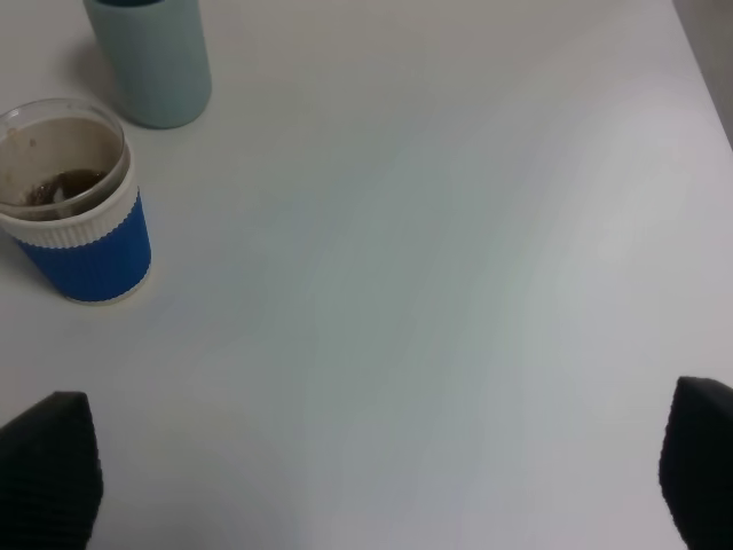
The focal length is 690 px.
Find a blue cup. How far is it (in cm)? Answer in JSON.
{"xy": [75, 219], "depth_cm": 31.5}
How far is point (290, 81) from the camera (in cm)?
51.2
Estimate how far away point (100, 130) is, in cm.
34.1
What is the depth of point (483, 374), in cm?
37.1
